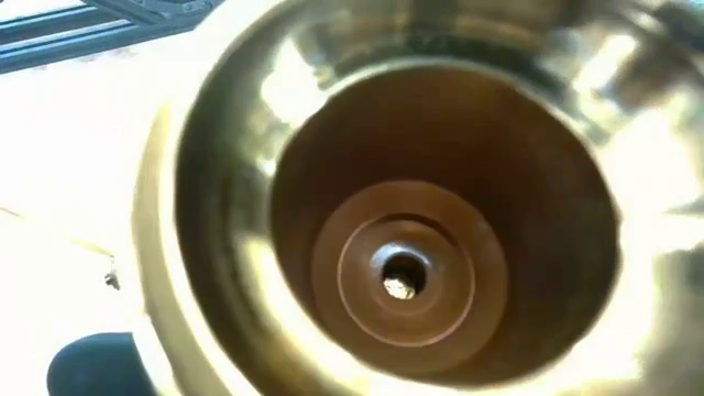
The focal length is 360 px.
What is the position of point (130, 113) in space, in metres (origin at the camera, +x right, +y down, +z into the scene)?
(-0.265, -0.102, 0.418)

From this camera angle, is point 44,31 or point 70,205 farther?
point 44,31

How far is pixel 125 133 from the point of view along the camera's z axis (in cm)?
40.6

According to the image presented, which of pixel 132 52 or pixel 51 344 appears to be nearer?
pixel 51 344

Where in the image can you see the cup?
(402, 270)

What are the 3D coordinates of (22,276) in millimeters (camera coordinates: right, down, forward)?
(-317, 73, 338)

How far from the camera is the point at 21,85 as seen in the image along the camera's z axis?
44.4 cm

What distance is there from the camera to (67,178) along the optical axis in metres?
0.383

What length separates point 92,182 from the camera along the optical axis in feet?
1.248

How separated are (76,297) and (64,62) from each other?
1.055 feet

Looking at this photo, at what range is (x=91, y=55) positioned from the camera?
46.1 cm

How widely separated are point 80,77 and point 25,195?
165 millimetres

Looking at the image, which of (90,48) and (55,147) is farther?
(90,48)

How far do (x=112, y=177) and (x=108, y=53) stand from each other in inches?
7.72

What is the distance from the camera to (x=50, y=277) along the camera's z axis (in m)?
0.336

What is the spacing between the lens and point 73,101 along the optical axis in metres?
0.430

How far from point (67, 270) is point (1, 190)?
13.4cm

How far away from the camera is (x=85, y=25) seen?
0.463 metres
